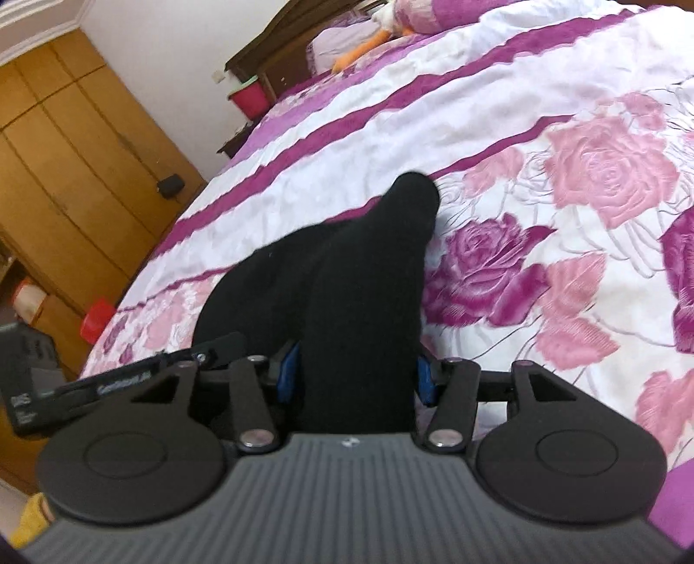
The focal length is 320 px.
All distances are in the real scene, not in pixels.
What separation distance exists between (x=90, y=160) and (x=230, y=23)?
4.548 feet

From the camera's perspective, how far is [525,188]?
0.211 meters

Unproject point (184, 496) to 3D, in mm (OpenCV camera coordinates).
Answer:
(-27, 37, 37)

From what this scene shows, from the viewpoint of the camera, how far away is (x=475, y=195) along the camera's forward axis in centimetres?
24.3

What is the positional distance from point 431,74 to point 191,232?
0.678 m

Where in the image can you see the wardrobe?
(65, 143)

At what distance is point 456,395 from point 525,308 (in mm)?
112

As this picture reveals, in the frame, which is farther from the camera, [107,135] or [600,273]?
[107,135]

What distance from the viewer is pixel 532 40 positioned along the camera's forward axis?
36.8cm

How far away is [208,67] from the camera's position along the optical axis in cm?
187.5

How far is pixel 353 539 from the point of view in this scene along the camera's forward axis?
0.110ft

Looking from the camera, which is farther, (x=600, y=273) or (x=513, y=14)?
(x=513, y=14)

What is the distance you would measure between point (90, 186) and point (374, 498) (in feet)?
8.227

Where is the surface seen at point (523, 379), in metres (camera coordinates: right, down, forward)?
(0.047, 0.030, 0.076)

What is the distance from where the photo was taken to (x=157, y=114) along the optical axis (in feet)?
7.169

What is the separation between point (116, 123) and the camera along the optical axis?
1.866 metres

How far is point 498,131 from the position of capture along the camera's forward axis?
268 millimetres

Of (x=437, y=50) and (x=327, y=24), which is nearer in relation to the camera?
(x=437, y=50)
